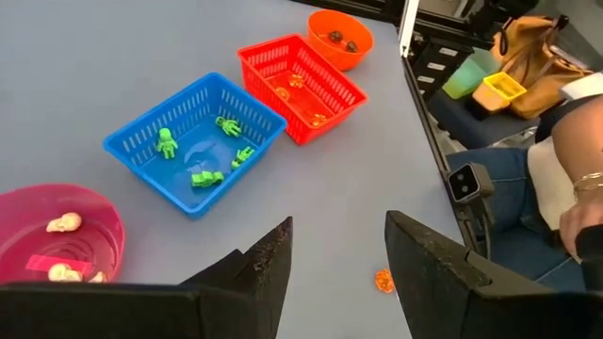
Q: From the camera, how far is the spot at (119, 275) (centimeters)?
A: 27.3
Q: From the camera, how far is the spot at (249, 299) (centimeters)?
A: 5.7
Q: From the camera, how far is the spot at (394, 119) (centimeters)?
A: 49.6
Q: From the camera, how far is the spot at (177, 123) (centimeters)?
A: 34.6
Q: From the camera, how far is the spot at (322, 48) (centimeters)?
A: 48.9
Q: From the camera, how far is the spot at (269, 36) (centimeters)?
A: 51.9
